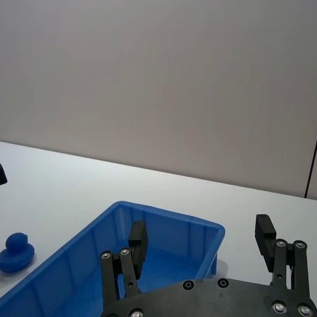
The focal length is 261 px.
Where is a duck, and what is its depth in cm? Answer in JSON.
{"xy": [14, 252], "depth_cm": 36.8}
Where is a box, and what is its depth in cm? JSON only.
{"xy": [83, 258], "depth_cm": 34.2}
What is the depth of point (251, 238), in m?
0.444
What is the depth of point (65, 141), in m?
0.741
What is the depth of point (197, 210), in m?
0.517
